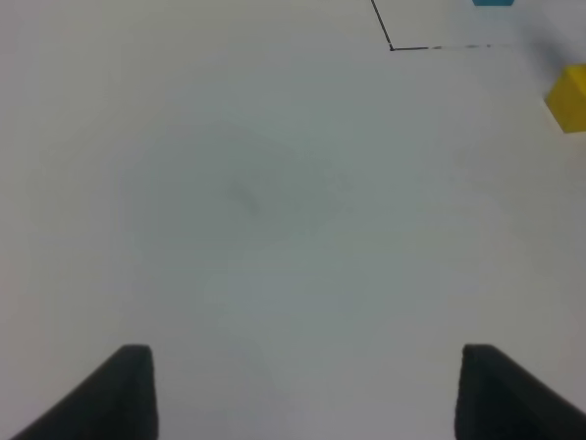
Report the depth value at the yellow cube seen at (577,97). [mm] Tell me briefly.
Measured from the camera, the yellow cube seen at (577,97) is 466 millimeters away.
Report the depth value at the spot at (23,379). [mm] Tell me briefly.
Measured from the camera, the spot at (23,379) is 329 millimeters away.
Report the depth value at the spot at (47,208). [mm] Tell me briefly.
Measured from the camera, the spot at (47,208) is 394 millimeters away.
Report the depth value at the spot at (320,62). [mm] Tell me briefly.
Measured from the camera, the spot at (320,62) is 508 millimeters away.
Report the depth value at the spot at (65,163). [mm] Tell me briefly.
Measured from the camera, the spot at (65,163) is 417 millimeters away.
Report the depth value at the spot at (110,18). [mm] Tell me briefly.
Measured from the camera, the spot at (110,18) is 511 millimeters away.
